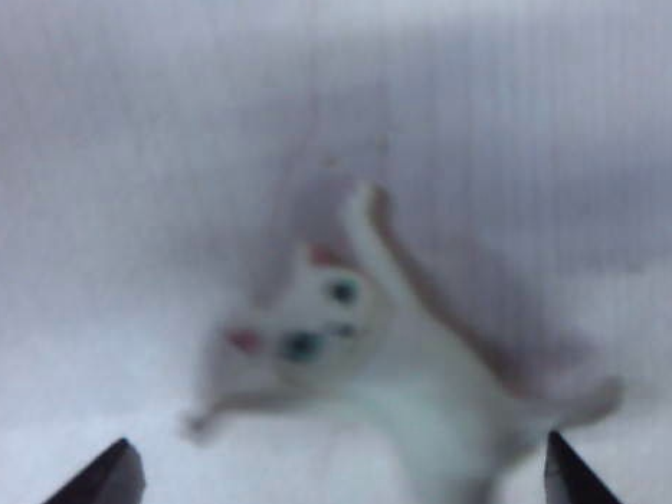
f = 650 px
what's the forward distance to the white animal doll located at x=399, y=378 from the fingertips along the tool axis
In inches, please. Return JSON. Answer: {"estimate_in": 0.7}
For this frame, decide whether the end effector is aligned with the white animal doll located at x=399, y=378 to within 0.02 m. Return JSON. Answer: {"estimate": true}
